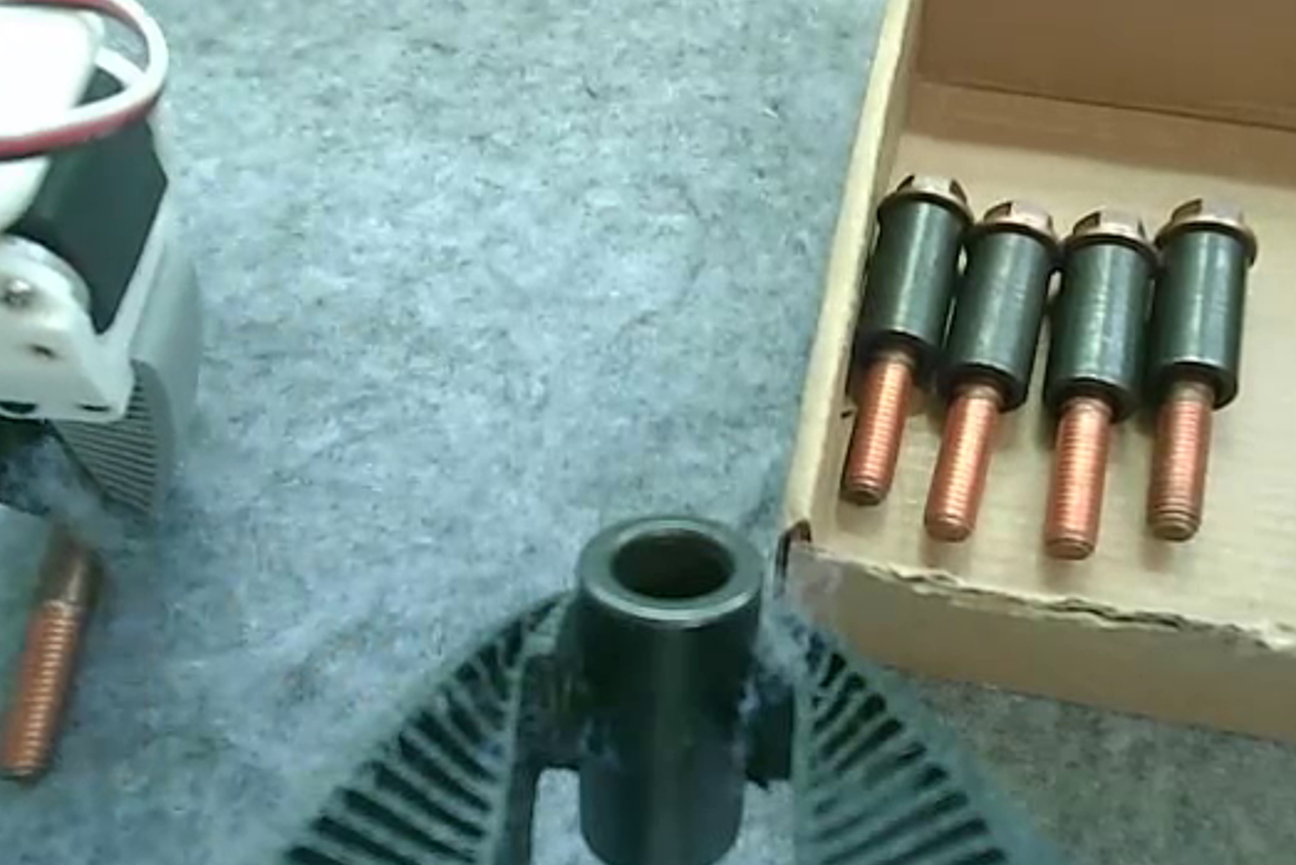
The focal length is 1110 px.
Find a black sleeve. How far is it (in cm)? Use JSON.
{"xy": [667, 687], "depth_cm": 11.2}
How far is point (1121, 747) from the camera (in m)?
0.20
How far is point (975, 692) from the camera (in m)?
0.20
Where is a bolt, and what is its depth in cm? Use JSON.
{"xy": [43, 650], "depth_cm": 19.9}
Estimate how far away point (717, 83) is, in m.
0.28
